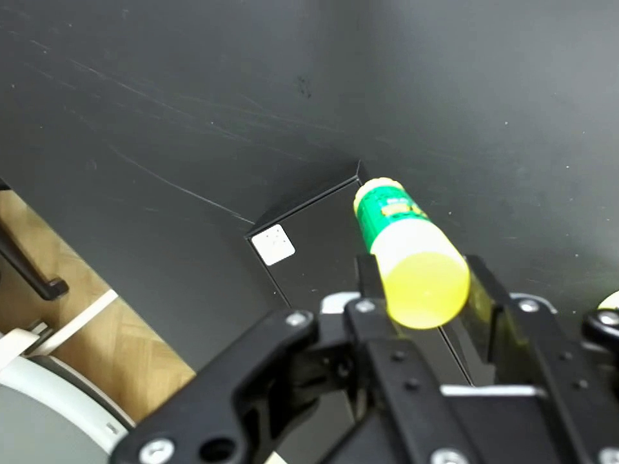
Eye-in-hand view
Quick one: depth of the paper glue at pixel column 398, row 234? Round it. Reply in plain English.
Around 7 inches.
Quick one: depth of the spot at pixel column 215, row 273? Round it. Reply in plain English.
Around 19 inches.
Quick one: depth of the spot at pixel column 605, row 420? Round it. Reply in plain English.
Around 3 inches.
Quick one: depth of the spot at pixel column 58, row 325? Round it. Reply in plain English.
Around 57 inches.
Quick one: depth of the spot at pixel column 4, row 275? Round it. Reply in plain English.
Around 56 inches.
Quick one: depth of the spot at pixel column 83, row 58? Round it. Reply in plain English.
Around 17 inches.
Which is farther away in this picture, the spot at pixel column 195, row 223 or the spot at pixel column 35, row 292? Reply in plain English.
The spot at pixel column 35, row 292 is farther.
How far are the spot at pixel column 195, row 223 and the paper glue at pixel column 398, row 234 from each other? Round it. Reply in plain English.
About 13 inches, straight-line.
